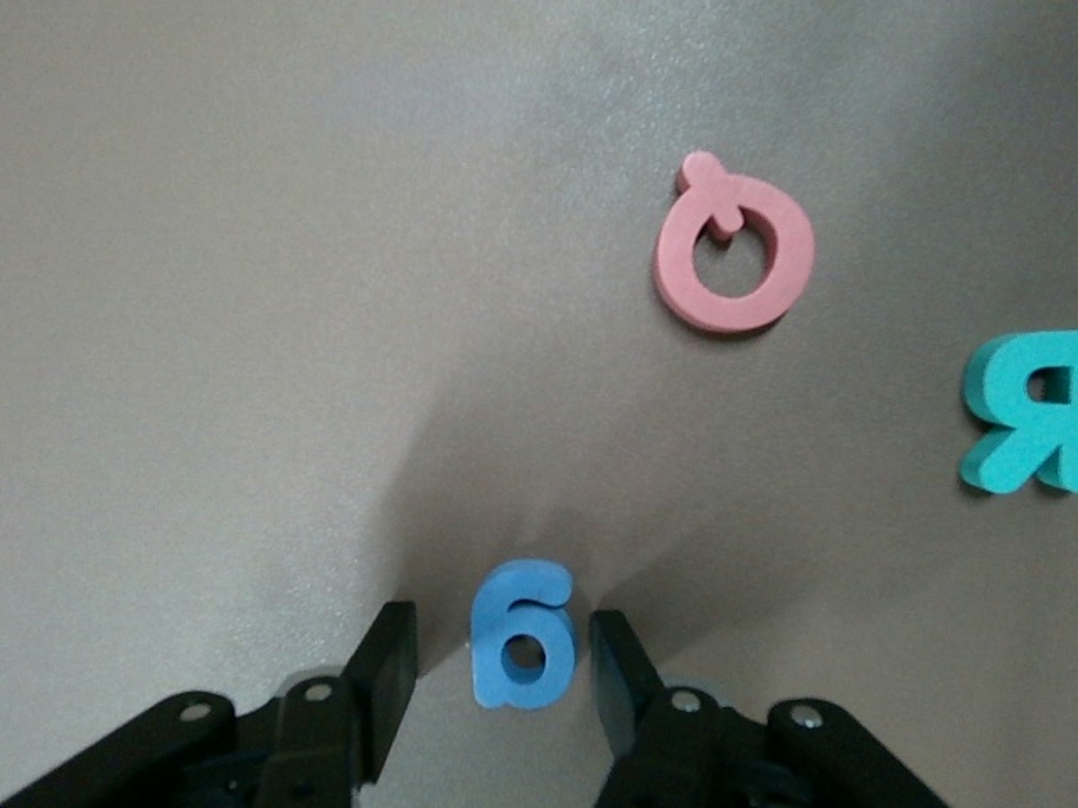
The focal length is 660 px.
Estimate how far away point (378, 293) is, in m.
0.15
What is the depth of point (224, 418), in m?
0.15
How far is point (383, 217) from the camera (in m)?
0.15
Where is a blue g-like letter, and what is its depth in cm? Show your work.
Location: (524, 633)
Opposite edges: (523, 559), (523, 709)
Apparent size = 709 − 559 = 150 px
Real size ≈ 3.4 cm
Depth = focal length × real size / apparent size = 660 × 3.4 / 150 = 15.0 cm
